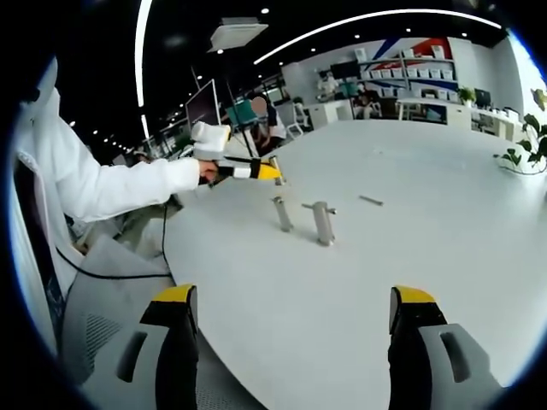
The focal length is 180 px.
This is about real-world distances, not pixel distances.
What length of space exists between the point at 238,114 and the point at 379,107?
3.750m

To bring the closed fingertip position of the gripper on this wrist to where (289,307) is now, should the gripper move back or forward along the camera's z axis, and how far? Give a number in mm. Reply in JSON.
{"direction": "forward", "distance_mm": 65}

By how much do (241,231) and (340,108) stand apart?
12.781 feet

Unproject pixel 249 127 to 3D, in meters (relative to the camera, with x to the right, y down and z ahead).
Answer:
(-0.447, -1.048, 2.128)

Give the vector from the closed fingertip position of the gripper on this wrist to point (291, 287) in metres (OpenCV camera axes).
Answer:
(0.006, 0.036, 0.088)

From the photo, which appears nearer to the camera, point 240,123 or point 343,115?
point 240,123

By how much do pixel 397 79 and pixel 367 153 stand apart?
508.7 cm

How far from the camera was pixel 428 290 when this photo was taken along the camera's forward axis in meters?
0.141

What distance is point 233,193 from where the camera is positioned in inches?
20.47

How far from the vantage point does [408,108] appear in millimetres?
3178

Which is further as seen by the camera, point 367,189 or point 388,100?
point 388,100

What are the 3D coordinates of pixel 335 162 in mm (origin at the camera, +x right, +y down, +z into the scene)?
(146, -134, 493)

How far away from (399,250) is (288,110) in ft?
9.555

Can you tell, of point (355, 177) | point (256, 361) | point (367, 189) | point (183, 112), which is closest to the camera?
point (256, 361)

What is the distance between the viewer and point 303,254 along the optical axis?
0.839 feet

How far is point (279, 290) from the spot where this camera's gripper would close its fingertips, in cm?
9.8

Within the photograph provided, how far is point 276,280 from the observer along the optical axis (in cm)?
23.0

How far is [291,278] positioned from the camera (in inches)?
8.92

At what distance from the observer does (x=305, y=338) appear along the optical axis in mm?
153

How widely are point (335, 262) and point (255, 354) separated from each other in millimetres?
152

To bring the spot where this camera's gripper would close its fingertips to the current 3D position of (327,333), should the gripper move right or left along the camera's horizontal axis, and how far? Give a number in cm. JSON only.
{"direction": "right", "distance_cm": 4.0}

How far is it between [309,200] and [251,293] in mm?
219

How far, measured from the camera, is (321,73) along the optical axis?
4.161m

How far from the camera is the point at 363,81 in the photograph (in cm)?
389.0

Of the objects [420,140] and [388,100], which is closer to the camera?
[420,140]

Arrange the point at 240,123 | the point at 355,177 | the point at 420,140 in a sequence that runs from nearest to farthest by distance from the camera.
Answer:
the point at 355,177 < the point at 420,140 < the point at 240,123

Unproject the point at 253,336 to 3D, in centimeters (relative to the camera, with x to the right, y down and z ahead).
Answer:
(-3.5, 14.4, 16.7)
